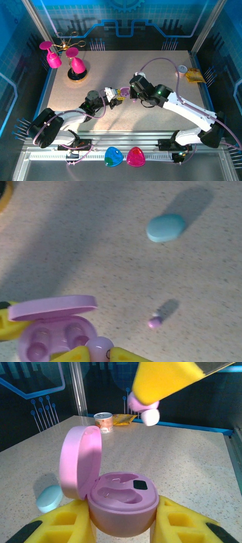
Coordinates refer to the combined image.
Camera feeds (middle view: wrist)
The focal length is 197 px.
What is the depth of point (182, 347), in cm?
28.7
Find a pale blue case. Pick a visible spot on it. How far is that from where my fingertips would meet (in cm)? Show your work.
Where the fingertips would meet: at (100, 358), depth ≈ 9.3 cm
Pale blue case: at (165, 227), depth ≈ 31.6 cm
Ahead = object depth − fingertip depth = 31.6 − 9.3 = 22.3 cm
Right of the fingertips ≈ 10.8 cm
Down from the fingertips ≈ -12.8 cm
Straight-line distance = √(ahead² + right² + down²) = √(22.3² + 10.8² + (-12.8)²) = 27.9 cm
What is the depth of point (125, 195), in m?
0.38
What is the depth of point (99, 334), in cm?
32.5
